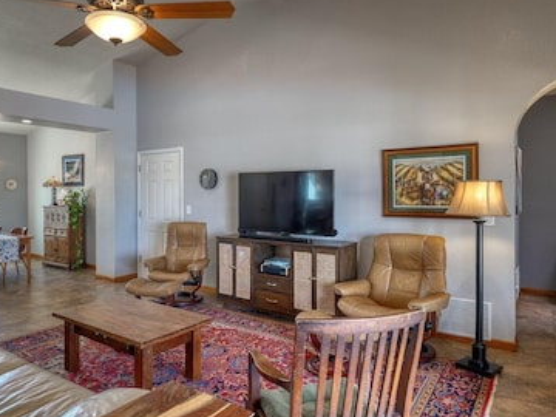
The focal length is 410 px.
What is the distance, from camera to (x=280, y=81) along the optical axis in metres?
4.93

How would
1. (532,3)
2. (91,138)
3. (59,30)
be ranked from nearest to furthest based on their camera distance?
(532,3)
(59,30)
(91,138)

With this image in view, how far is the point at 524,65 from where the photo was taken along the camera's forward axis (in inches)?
151

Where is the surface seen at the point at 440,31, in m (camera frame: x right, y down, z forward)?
(1.48, -1.68, 4.11)

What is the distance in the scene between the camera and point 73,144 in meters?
7.39

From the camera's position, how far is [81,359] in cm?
316

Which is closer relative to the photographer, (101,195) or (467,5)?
(467,5)

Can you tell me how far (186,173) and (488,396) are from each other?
4.18 m

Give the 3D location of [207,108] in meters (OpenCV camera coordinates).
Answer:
(-1.01, -1.37, 5.45)

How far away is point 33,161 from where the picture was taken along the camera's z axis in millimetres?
8297

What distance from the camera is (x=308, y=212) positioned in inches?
181

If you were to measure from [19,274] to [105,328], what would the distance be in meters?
4.98

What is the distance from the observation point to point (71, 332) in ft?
9.44

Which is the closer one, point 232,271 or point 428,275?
point 428,275

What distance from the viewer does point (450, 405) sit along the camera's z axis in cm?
291

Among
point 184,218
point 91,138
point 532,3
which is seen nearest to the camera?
point 532,3

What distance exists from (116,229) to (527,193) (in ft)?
19.2

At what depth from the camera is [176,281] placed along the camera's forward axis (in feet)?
14.4

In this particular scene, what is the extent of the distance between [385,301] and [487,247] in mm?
1044

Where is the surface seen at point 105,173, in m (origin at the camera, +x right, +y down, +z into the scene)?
(-2.72, -0.54, 5.96)

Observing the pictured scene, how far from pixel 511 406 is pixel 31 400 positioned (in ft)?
9.53

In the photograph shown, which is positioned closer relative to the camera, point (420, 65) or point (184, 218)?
point (420, 65)

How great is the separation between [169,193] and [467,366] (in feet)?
13.6
